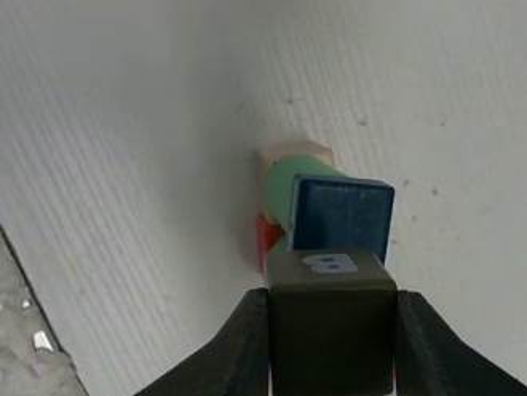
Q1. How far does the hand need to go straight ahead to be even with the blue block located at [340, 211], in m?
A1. Approx. 0.039 m

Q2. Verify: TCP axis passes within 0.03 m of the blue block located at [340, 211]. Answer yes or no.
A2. Yes

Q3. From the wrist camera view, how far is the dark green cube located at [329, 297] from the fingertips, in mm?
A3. Approx. 9 mm

